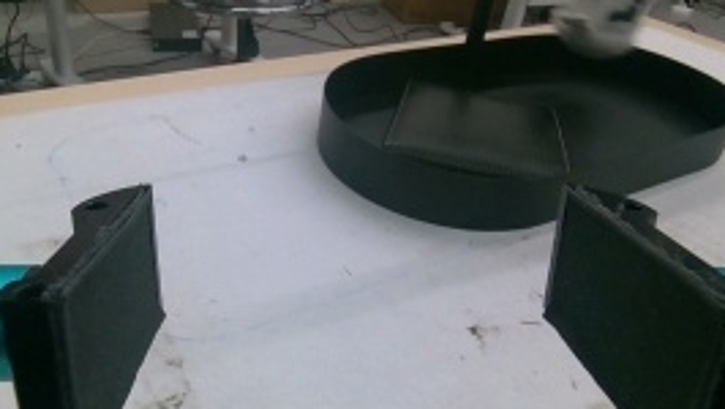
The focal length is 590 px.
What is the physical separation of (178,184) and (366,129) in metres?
0.122

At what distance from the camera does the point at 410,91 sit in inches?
15.36

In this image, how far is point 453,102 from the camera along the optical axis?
38.3 cm

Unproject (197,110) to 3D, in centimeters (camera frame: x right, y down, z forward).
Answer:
(-10.3, -5.8, 36.0)

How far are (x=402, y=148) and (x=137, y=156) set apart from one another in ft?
0.465

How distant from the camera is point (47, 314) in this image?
0.067 metres

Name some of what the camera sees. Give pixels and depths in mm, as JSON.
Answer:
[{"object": "tray", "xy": [434, 192], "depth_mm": 283}]

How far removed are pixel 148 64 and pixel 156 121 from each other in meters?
1.756

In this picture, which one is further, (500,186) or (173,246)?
(500,186)

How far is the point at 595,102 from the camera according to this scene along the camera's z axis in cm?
45.7

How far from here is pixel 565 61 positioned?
0.484m

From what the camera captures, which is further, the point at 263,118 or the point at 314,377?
the point at 263,118

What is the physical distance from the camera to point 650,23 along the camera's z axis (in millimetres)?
725

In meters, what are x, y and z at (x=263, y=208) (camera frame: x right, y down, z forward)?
(-0.049, 0.002, 0.284)

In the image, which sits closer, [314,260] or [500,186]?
[314,260]

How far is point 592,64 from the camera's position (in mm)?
486

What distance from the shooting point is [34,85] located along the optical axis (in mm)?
1649

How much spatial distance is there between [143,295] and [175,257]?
157mm
